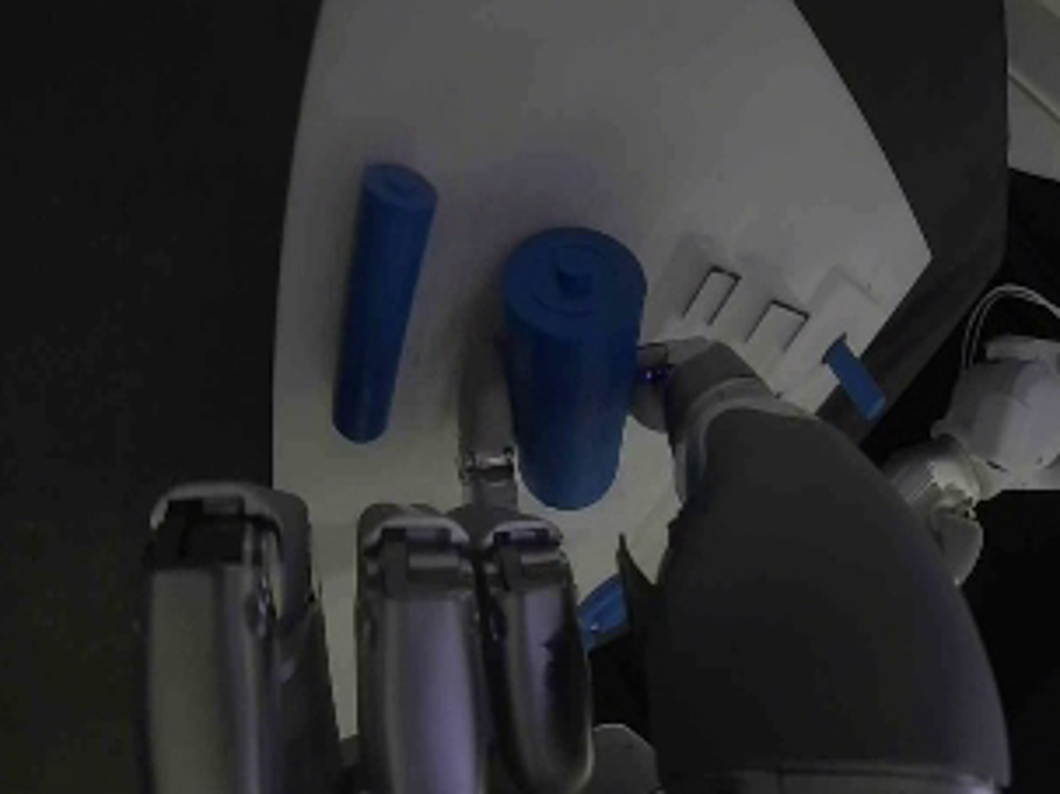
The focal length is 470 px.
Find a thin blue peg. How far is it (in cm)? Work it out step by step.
Pixel: (386, 295)
Edge pixels: (361, 443), (402, 170)
Span in the image = sqrt((402 - 361)^2 + (443 - 170)^2) = 276 px
Real span: about 4.9 cm
Distance from the camera = focal length * real span / span in the image = 470 * 4.9 / 276 = 8.3 cm
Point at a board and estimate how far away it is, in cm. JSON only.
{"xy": [575, 5], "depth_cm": 7.6}
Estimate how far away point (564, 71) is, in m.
0.085
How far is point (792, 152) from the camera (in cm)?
13.8
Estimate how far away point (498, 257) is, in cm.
10.8
